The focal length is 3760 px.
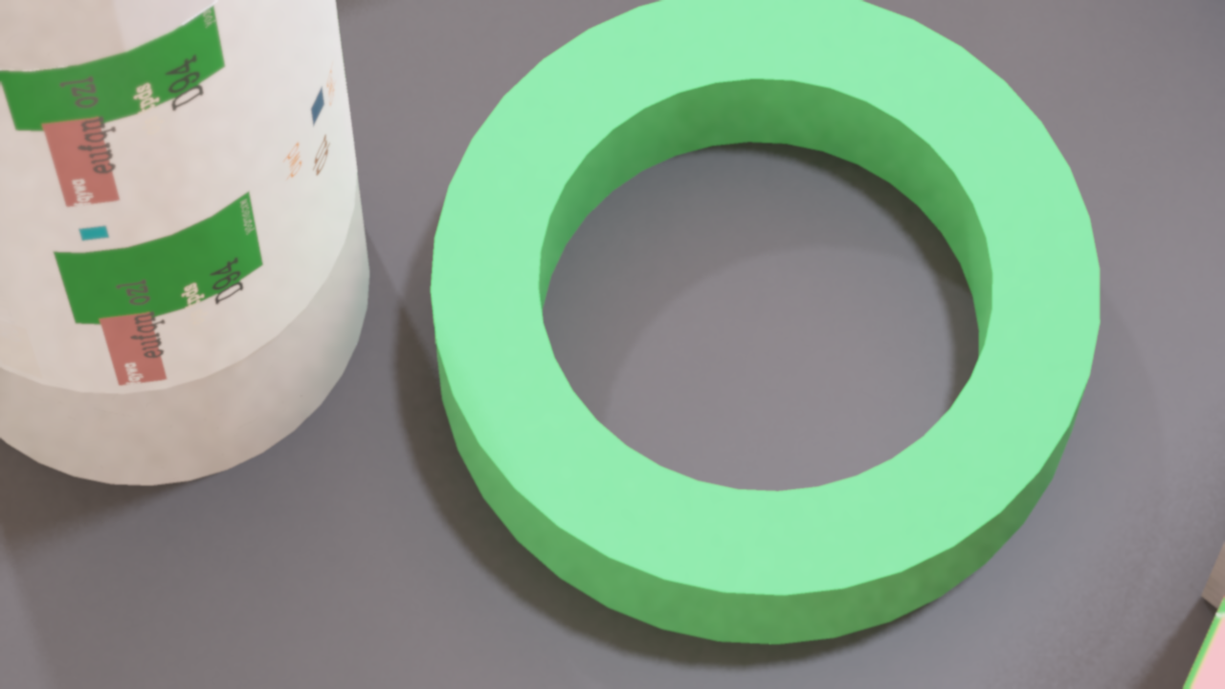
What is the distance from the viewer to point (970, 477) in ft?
2.010

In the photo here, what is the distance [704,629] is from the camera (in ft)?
2.043

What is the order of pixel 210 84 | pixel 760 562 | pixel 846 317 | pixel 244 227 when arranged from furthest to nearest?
pixel 846 317 > pixel 760 562 > pixel 244 227 > pixel 210 84

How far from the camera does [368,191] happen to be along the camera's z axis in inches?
25.98

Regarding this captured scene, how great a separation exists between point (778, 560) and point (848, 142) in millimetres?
87

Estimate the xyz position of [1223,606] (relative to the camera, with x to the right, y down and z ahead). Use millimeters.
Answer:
(68, 29, 418)

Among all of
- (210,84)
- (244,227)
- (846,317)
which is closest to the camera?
(210,84)

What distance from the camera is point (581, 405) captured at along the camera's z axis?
618 mm

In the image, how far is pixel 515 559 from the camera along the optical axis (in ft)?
2.074

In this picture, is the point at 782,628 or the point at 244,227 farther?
the point at 782,628

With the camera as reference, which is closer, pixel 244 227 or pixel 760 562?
pixel 244 227

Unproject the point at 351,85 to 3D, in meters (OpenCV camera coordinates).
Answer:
(-0.046, -0.046, 0.668)

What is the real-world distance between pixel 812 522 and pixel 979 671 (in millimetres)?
41

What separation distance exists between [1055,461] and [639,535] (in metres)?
0.073

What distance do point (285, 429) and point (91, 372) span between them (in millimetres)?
53

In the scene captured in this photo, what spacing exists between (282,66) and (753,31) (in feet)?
0.427

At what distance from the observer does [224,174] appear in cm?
54.7

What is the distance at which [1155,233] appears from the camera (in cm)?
65.7

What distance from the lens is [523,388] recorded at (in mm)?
619

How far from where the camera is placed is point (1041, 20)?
67.4 cm

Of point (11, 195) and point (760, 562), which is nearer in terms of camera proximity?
point (11, 195)

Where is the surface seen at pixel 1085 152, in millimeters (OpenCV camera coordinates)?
(84, -34, 664)

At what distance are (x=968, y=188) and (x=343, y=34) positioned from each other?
11.9 centimetres
